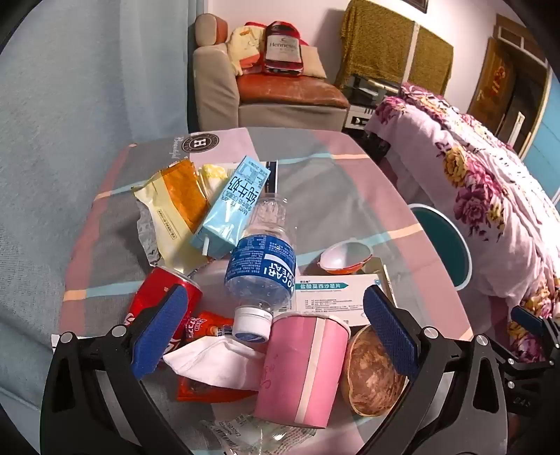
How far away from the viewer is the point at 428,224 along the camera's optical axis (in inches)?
18.10

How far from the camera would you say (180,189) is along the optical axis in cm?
24.5

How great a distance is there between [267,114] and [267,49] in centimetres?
53.0

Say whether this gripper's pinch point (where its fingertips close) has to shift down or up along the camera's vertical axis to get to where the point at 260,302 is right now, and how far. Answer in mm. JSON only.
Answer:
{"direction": "down", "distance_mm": 28}

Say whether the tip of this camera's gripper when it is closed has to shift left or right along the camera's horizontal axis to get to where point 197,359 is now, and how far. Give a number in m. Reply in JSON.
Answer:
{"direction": "left", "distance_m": 0.055}

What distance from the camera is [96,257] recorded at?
232 millimetres

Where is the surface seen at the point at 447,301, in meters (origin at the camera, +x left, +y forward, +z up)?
(-0.262, 0.232, -0.111)

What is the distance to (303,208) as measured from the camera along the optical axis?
32.2cm

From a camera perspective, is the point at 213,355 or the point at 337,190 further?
the point at 337,190

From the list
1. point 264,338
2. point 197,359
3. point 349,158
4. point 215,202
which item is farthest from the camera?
point 349,158

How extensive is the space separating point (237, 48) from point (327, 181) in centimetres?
125.9

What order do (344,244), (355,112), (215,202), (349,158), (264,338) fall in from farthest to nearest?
1. (355,112)
2. (349,158)
3. (344,244)
4. (215,202)
5. (264,338)

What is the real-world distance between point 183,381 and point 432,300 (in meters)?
0.321

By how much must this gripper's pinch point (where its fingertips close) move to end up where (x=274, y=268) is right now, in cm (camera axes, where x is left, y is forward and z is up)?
(-0.1, 4.4, 0.1)

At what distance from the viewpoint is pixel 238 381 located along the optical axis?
133 mm

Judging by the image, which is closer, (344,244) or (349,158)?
(344,244)

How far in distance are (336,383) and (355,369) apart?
7.1 cm

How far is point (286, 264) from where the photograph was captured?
186 mm

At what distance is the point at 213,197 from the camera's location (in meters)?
0.255

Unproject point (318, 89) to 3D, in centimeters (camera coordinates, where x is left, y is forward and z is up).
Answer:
(-26.4, 106.8, 82.5)

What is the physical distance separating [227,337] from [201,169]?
0.691 ft

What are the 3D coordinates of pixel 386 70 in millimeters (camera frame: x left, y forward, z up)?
(-973, 1291, 1353)

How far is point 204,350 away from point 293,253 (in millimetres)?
121

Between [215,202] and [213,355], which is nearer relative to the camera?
[213,355]

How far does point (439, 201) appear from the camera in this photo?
51.4 cm

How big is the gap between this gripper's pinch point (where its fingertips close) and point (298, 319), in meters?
0.046

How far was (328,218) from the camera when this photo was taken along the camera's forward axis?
312 millimetres
